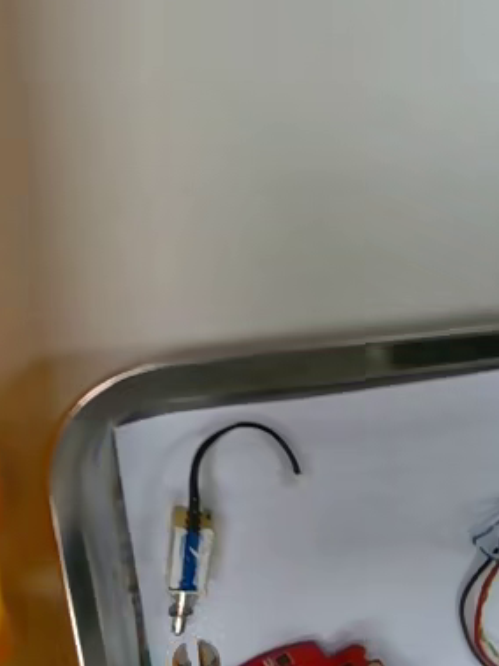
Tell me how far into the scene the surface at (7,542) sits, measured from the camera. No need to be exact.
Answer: around 24 cm
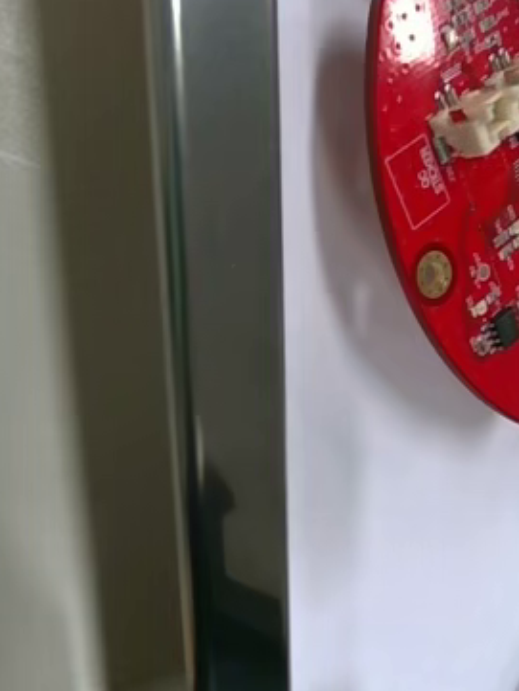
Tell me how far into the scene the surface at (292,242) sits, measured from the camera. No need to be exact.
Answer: around 11 cm
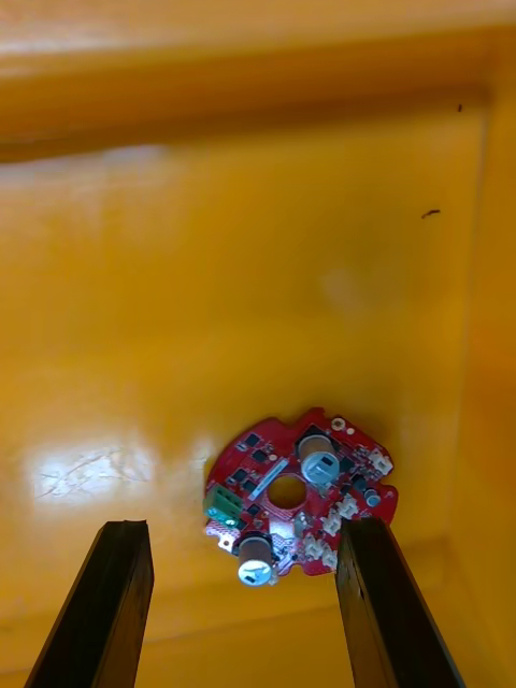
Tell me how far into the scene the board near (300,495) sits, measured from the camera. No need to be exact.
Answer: around 20 cm
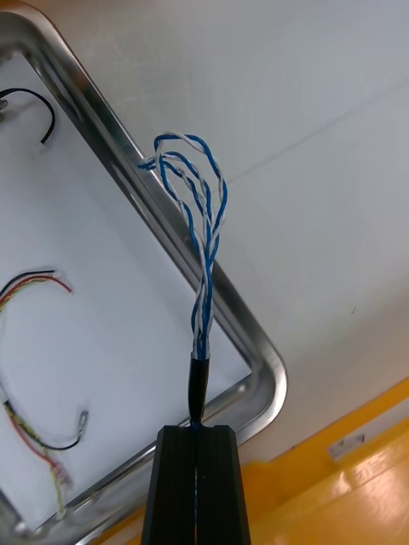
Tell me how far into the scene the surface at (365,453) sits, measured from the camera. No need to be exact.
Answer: around 21 cm
